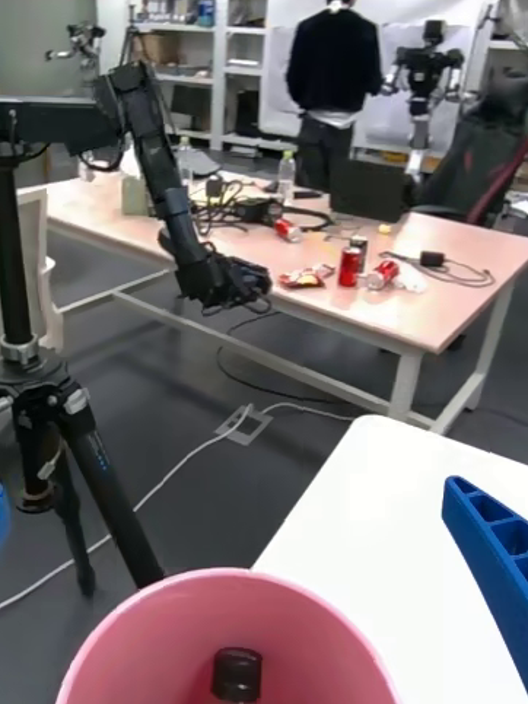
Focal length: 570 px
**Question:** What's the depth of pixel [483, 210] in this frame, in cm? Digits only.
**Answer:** 258.7

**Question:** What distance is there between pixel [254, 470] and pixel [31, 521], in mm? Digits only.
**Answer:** 754

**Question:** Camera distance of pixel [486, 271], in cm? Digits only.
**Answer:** 176.0

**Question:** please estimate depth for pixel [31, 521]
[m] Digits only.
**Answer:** 1.758

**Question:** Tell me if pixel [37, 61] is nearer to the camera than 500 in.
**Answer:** yes

